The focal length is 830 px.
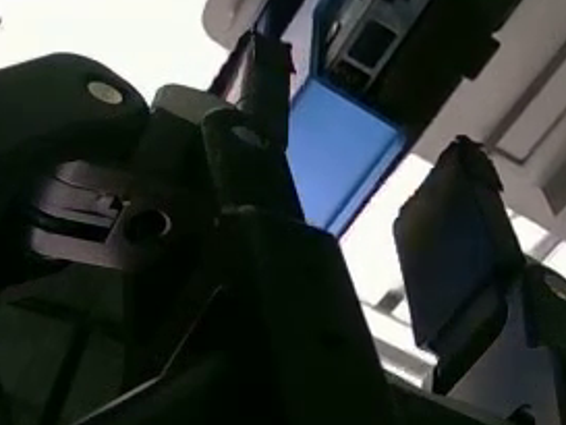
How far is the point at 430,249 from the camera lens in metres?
0.142

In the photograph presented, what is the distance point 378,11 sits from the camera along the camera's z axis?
14.2cm

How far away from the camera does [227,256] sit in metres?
0.092

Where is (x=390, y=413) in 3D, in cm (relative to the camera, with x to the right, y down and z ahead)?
(1.0, 1.8, 7.6)

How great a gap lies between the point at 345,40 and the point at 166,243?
57 mm

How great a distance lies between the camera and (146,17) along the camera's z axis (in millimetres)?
306

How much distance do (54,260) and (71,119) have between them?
0.059ft

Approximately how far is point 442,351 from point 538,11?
7.69 inches

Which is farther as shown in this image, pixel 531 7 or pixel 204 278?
pixel 531 7

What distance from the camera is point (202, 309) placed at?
9.5 cm

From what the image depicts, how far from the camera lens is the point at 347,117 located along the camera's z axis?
14.8 cm

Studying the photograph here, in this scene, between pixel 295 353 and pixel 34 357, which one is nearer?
pixel 295 353

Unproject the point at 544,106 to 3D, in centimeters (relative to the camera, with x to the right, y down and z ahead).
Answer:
(9.6, -3.9, 29.9)

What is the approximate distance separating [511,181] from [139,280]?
24.0 cm

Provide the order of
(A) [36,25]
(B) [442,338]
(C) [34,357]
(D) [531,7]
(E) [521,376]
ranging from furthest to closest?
(C) [34,357] > (A) [36,25] > (D) [531,7] > (B) [442,338] > (E) [521,376]

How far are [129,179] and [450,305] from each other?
2.19 inches

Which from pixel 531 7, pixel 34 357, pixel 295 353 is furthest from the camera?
pixel 34 357

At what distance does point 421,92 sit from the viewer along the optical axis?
0.486ft

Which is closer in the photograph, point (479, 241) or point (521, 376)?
point (521, 376)

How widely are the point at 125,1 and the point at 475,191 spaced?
0.202 metres

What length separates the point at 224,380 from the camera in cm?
8.2

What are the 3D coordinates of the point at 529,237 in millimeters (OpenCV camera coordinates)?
(105, 10, 348)

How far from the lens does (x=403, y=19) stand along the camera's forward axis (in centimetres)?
14.2
